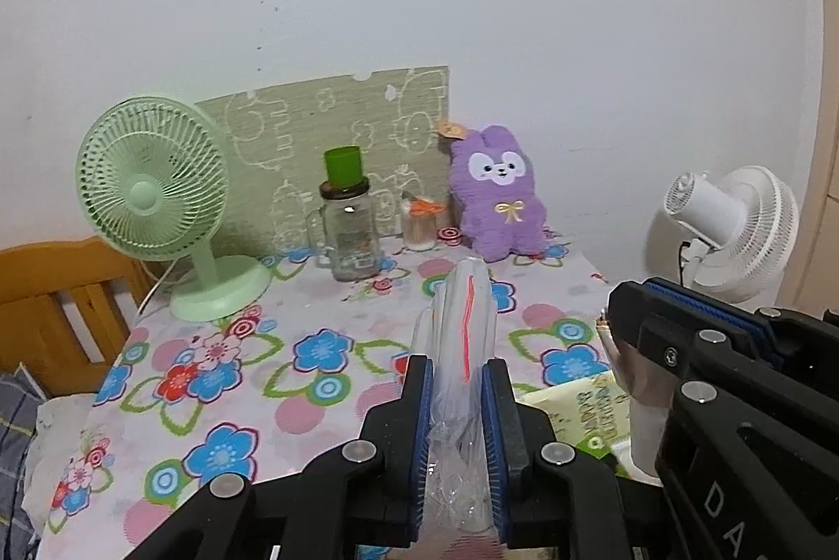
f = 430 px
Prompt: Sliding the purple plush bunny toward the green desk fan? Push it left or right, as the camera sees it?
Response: left

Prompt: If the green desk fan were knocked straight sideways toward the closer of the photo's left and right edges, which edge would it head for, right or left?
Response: left

